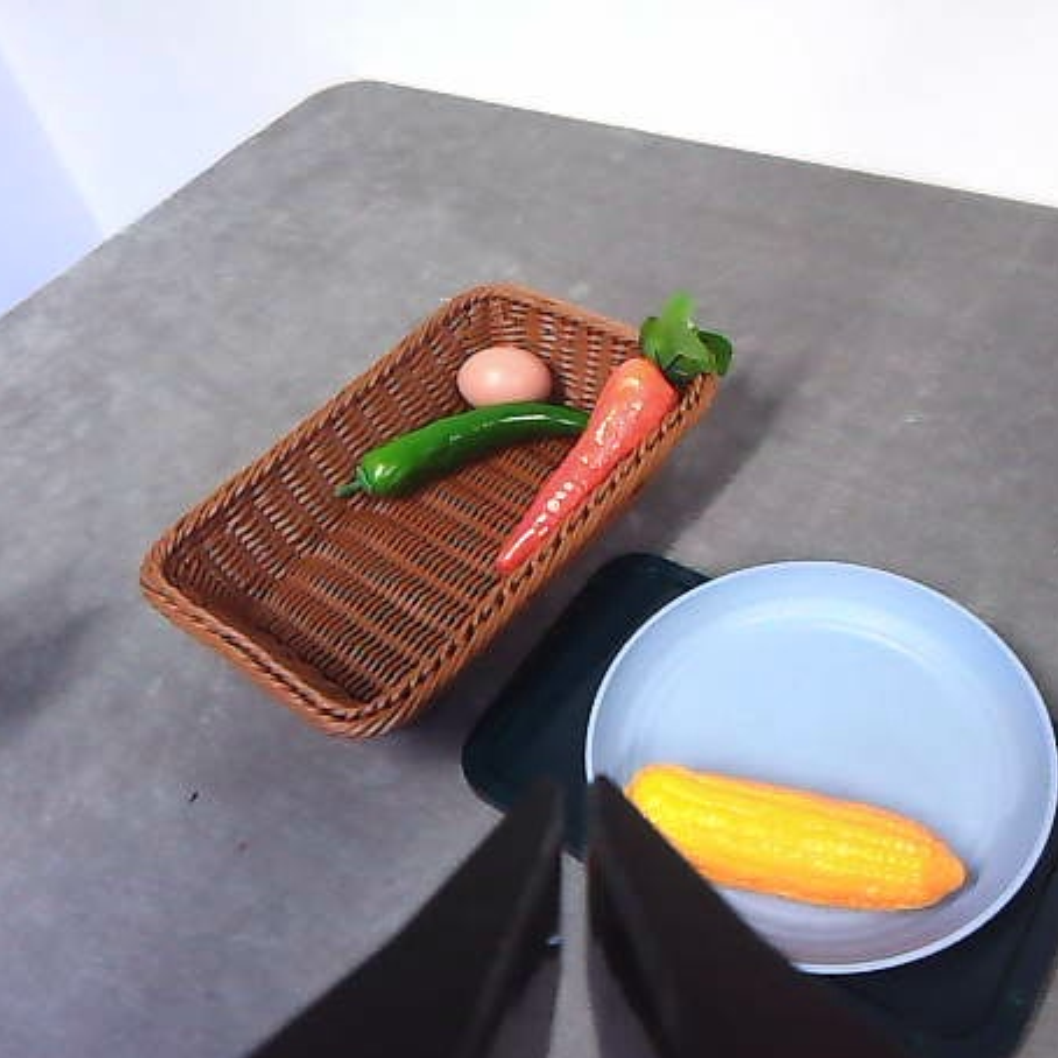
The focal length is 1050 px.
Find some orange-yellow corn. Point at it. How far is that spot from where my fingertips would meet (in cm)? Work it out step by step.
Where the fingertips would meet: at (577, 808), depth ≈ 12.3 cm
Orange-yellow corn: at (795, 842), depth ≈ 41.6 cm
Ahead = object depth - fingertip depth = 41.6 - 12.3 = 29.3 cm
Right of the fingertips ≈ 8.9 cm
Down from the fingertips ≈ 8.4 cm
Total distance = sqrt(ahead^2 + right^2 + down^2) = sqrt(29.3^2 + 8.9^2 + 8.4^2) = 31.8 cm
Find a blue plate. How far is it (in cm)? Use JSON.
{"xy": [830, 676], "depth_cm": 50.6}
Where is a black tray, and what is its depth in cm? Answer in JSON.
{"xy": [970, 1014], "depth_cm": 40.4}
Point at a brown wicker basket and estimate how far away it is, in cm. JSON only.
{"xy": [269, 595], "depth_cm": 59.3}
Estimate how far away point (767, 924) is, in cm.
43.5
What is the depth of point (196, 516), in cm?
57.1
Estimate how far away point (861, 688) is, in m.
0.499
